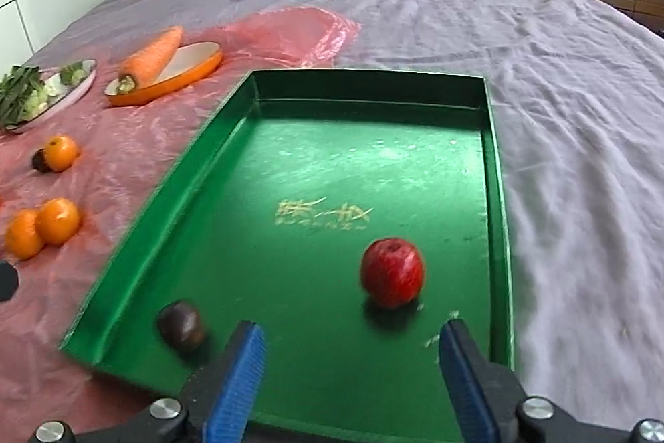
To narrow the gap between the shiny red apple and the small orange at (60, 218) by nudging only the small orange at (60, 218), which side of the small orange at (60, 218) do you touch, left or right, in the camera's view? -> left
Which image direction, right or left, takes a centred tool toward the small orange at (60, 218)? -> left
